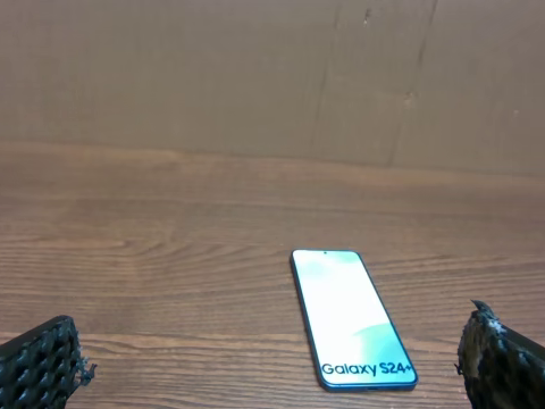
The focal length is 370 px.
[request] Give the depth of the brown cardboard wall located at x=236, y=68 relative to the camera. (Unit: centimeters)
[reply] 54.5 cm
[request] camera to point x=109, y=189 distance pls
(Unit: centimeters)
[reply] 46.8 cm
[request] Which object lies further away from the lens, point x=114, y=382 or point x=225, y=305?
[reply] point x=225, y=305
